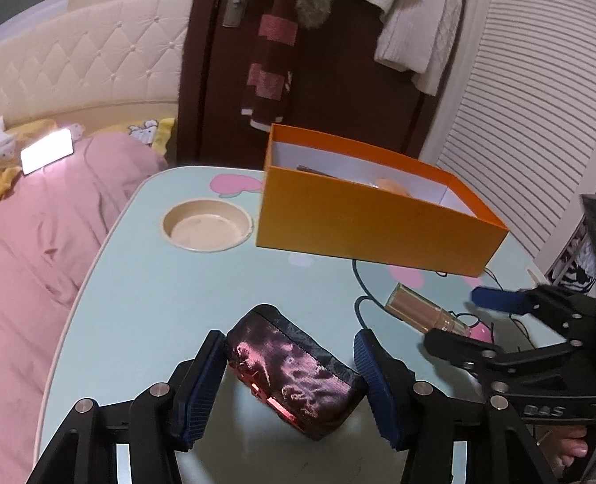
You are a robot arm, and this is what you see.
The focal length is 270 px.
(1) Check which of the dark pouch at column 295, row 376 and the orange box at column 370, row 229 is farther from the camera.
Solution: the orange box
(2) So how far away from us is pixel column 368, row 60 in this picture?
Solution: 645 mm
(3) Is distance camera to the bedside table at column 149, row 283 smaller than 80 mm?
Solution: nope
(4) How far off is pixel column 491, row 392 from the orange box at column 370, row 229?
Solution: 137 mm
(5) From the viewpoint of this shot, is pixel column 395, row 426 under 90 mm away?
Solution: yep
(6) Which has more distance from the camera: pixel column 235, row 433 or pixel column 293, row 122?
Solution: pixel column 293, row 122
